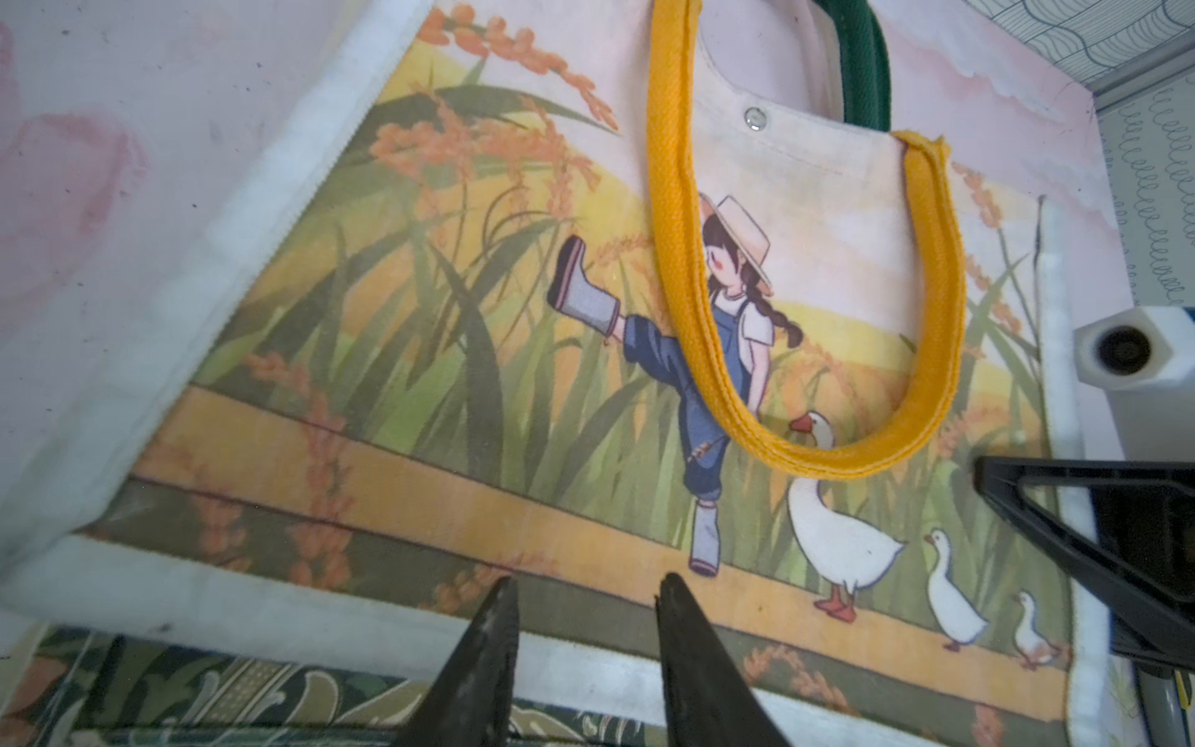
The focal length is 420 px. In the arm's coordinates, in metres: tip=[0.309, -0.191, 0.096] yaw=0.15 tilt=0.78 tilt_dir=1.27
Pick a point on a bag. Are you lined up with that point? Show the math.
Bag: pixel (442, 418)
Going straight down, the gripper lands at: (524, 552)
Offset right in the picture ≈ -0.031 m
Offset up in the picture ≈ 0.043 m
Picture right, in the arm's axes = (cos(yaw), sin(yaw)) = (cos(0.15), sin(0.15)) = (0.989, 0.149)
Picture up, in the arm's axes = (-sin(yaw), cos(yaw)) = (-0.149, 0.989)
Move = offset right · picture right + offset up · picture up = -0.031 · (0.989, 0.149) + 0.043 · (-0.149, 0.989) = (-0.037, 0.038) m
Target = tip + move = (0.309, -0.191) + (-0.037, 0.038) = (0.272, -0.153) m
Distance to move = √((-0.037)² + 0.038²) = 0.053 m
Lined up (within 0.02 m)? 0.053 ≥ 0.02, so no
